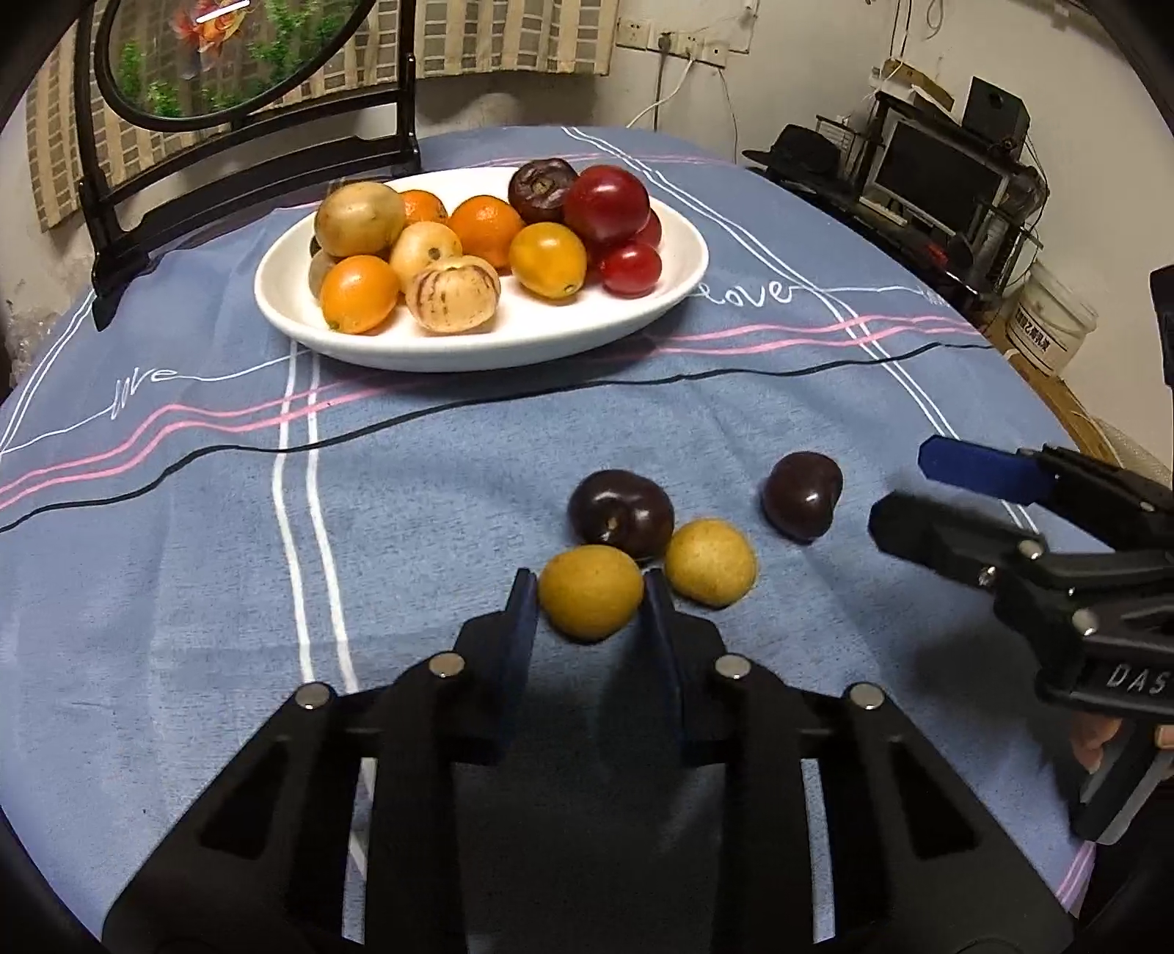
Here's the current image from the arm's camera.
Q: Looking at the small yellow fruit seen at (593, 588), how wide is it?
1) 2.7 cm
2) 0.8 cm
3) 0.5 cm
4) 1.5 cm
A: 1
Q: Estimate how far from the lens the white plate seen at (527, 332) is.
1) 67.5 cm
2) 14.9 cm
3) 31.7 cm
A: 2
Q: What distance is the small yellow fruit seen at (593, 588) from the camera at?
1) 11.0 cm
2) 15.6 cm
A: 1
